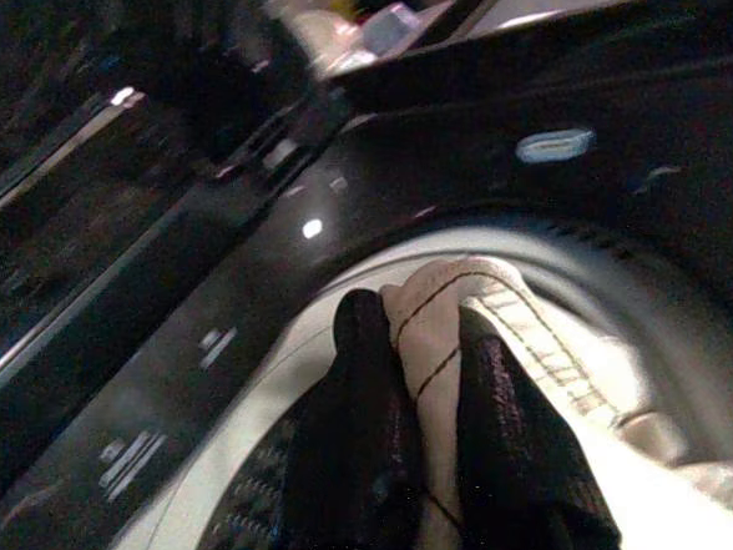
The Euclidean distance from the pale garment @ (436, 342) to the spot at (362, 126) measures 386 millimeters.
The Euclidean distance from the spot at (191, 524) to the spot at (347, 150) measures 324 millimeters.
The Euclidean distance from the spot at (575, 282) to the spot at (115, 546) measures 413 millimeters.
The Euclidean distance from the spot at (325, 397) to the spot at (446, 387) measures 17 millimeters.
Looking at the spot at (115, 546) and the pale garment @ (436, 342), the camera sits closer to the pale garment @ (436, 342).
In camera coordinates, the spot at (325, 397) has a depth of 71 millimeters.
